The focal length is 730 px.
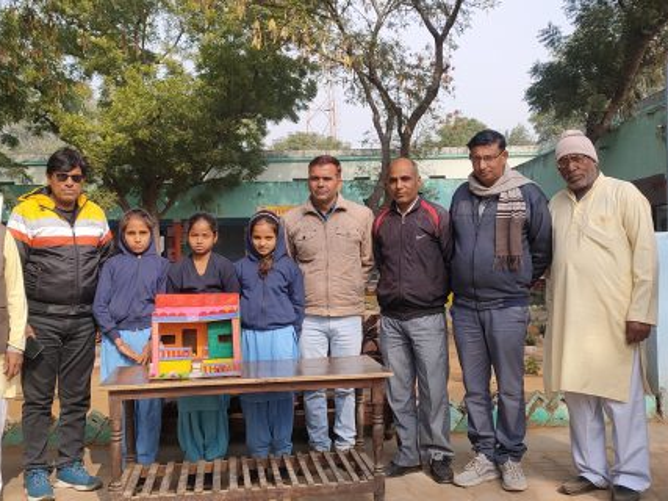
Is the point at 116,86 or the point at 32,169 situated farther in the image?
the point at 32,169

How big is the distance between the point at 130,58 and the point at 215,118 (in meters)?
3.01

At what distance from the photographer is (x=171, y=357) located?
3.52 m

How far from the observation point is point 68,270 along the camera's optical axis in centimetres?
398

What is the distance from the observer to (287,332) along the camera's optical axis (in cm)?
423

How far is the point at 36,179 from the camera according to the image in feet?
83.3

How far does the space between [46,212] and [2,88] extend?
31.6 feet

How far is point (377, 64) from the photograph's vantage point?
15029mm

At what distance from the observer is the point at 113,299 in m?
4.08

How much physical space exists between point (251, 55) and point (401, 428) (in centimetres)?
1599

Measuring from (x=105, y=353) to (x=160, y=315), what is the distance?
0.82 meters

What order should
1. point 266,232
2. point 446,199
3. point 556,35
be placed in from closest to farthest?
point 266,232 < point 556,35 < point 446,199

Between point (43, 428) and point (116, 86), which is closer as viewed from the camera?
point (43, 428)

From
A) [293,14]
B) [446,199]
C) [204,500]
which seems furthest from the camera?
[446,199]

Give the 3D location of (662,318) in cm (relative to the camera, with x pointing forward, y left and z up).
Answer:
(551, -247, -51)

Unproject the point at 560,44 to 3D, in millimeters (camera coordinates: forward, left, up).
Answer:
(14525, -4496, 4077)

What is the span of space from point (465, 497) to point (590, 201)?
1.72 meters

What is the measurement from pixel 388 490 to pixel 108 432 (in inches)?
86.7

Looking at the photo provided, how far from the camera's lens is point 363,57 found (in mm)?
14326

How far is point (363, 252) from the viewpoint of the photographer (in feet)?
14.3

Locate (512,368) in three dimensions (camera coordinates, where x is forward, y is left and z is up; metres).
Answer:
(3.99, -0.97, -0.64)

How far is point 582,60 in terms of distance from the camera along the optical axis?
47.0ft

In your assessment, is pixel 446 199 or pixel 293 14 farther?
pixel 446 199
